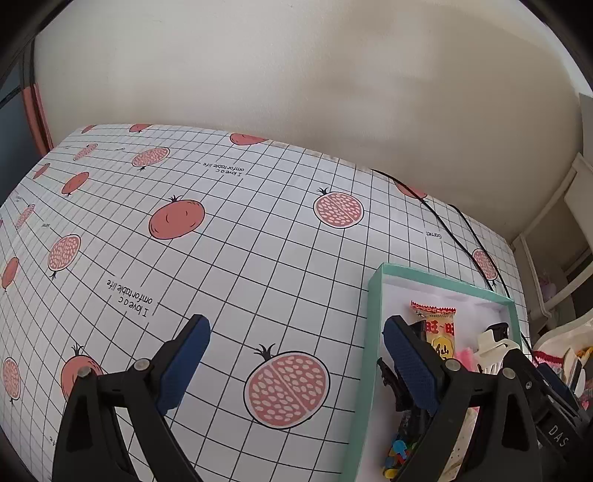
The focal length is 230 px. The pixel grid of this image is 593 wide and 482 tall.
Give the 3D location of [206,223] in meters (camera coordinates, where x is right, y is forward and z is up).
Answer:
(-0.100, 0.240, 0.036)

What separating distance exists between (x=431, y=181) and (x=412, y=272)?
0.973ft

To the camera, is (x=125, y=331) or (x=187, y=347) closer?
(x=187, y=347)

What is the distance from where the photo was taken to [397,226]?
281 millimetres

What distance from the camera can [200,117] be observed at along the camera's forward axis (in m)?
0.42

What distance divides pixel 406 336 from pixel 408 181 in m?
0.41

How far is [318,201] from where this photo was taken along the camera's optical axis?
0.28 meters

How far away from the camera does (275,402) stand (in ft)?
0.49

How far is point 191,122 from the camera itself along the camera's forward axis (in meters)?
0.44

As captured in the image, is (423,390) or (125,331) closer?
(423,390)

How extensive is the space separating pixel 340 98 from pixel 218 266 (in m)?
0.35

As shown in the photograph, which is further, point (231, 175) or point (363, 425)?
point (231, 175)

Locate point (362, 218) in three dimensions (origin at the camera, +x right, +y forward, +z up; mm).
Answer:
(84, 278, 47)

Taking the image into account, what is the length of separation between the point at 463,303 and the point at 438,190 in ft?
0.91

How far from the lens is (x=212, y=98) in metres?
0.38

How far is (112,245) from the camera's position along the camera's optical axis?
20.4 cm

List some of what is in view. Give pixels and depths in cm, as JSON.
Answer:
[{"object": "pomegranate-print tablecloth", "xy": [230, 237], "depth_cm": 23.3}, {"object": "teal box", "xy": [374, 297], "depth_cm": 19.6}]

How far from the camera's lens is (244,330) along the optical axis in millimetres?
182
